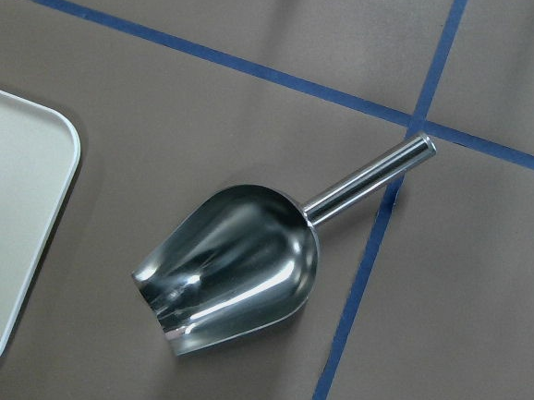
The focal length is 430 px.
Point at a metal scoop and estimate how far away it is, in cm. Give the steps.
Pixel: (233, 272)
Endpoints: (153, 311), (435, 149)
Apparent size = sqrt((435 - 153)^2 + (311 - 149)^2) = 325 px
True size ≈ 23.9 cm
Distance = focal length * true size / apparent size = 430 * 23.9 / 325 = 31.6 cm
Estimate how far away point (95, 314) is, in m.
0.338
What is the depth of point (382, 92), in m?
0.334
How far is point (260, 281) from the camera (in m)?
0.311
